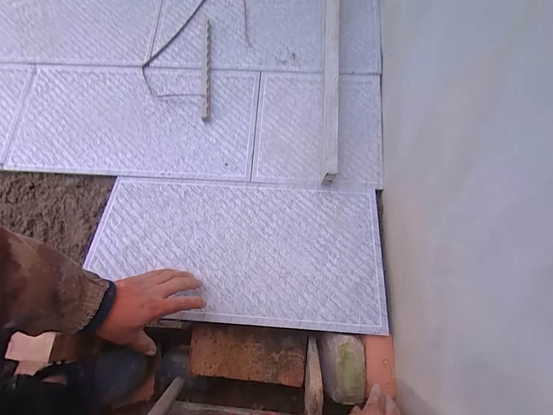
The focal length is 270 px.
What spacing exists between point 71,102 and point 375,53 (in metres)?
0.768

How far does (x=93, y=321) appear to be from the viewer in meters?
0.363

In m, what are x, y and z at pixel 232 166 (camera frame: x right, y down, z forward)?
(-0.102, -0.096, 0.635)

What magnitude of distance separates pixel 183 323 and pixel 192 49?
0.656 metres

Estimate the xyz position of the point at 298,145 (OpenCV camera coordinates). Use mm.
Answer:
(52, -149, 653)

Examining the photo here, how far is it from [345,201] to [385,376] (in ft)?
1.101

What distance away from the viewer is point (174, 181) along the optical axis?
0.630 m

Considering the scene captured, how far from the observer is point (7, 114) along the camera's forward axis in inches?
26.72

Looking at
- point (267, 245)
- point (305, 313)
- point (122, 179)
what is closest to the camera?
point (305, 313)

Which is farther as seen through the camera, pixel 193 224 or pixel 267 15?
pixel 267 15

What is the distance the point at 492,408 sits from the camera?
25.7 cm

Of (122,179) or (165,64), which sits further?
(165,64)

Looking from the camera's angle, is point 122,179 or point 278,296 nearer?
point 278,296

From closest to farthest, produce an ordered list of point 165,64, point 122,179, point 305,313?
point 305,313
point 122,179
point 165,64

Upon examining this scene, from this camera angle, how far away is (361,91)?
67.5 centimetres

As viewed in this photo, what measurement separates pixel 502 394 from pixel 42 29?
1.154 metres

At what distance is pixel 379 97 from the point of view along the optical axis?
2.187 ft

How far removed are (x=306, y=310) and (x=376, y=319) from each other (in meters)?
0.128

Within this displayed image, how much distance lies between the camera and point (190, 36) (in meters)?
0.716

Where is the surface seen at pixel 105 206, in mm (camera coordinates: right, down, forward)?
(-386, -2, 619)

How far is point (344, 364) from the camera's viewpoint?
0.480 meters

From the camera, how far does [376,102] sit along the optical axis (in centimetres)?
66.2

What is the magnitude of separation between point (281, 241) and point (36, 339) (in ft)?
1.695
